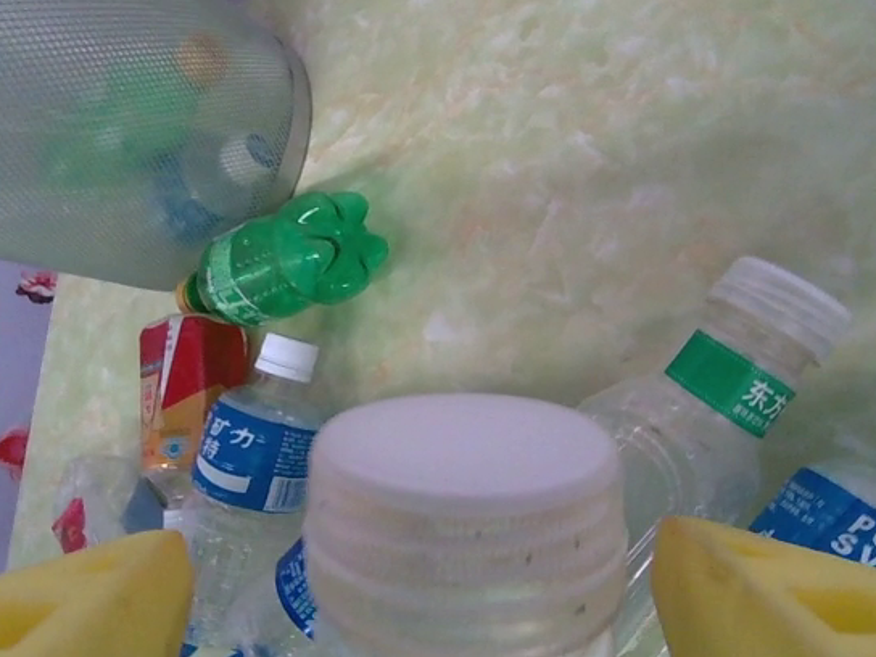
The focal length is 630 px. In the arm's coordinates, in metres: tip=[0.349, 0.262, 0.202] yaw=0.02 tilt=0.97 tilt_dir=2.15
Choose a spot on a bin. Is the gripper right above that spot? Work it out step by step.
Bin: at (66, 100)
Spot straight below the gripper: (728, 534)
Error right in the picture ≈ -0.226 m
Error up in the picture ≈ 0.208 m
Picture right, in the arm's axes = (cos(yaw), sin(yaw)) = (cos(0.02), sin(0.02)) = (1.000, 0.020)
Picture up, in the arm's axes = (-sin(yaw), cos(yaw)) = (-0.020, 1.000)
Move = error right × picture right + error up × picture up = -0.226 × (1.000, 0.020) + 0.208 × (-0.020, 1.000) = (-0.230, 0.203) m
Goal = tip + move = (0.349, 0.262) + (-0.230, 0.203) = (0.119, 0.465) m
Length of the move = √((-0.230)² + 0.203²) = 0.307 m
Lined up (within 0.02 m)? 0.307 ≥ 0.02, so no
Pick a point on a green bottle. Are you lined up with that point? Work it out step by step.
Green bottle: at (284, 258)
Spot straight below the gripper: (728, 534)
Error right in the picture ≈ -0.173 m
Error up in the picture ≈ 0.139 m
Picture right, in the arm's axes = (cos(yaw), sin(yaw)) = (cos(0.02), sin(0.02)) = (1.000, 0.020)
Picture up, in the arm's axes = (-sin(yaw), cos(yaw)) = (-0.020, 1.000)
Move = error right × picture right + error up × picture up = -0.173 × (1.000, 0.020) + 0.139 × (-0.020, 1.000) = (-0.176, 0.136) m
Goal = tip + move = (0.349, 0.262) + (-0.176, 0.136) = (0.173, 0.398) m
Length of the move = √((-0.176)² + 0.136²) = 0.222 m
Lined up (within 0.02 m)? 0.222 ≥ 0.02, so no
